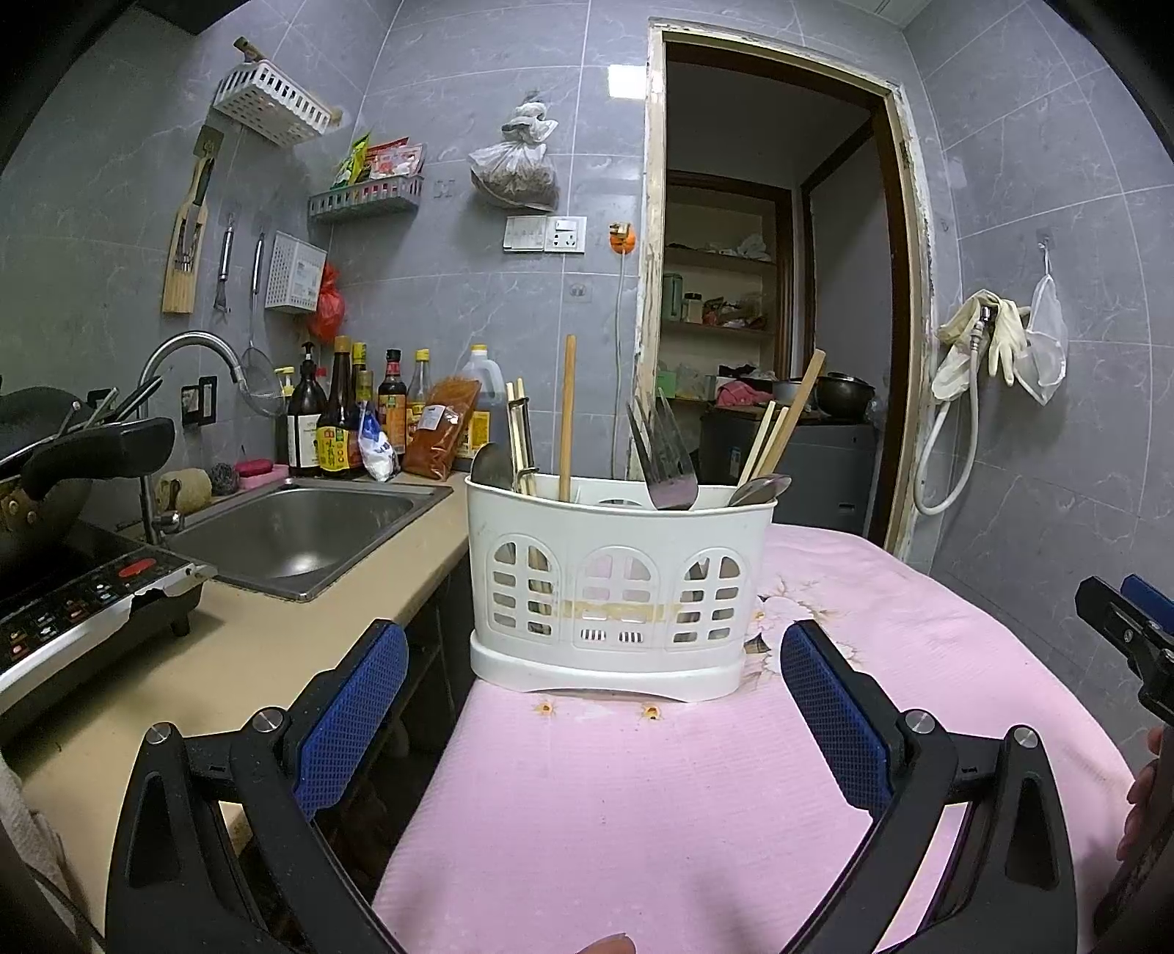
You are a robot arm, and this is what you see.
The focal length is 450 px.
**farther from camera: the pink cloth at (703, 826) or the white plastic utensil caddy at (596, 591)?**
That would be the white plastic utensil caddy.

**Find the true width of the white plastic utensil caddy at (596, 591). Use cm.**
17.5 cm

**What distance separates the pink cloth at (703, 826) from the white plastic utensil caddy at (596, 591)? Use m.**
Straight line: 0.138 m.

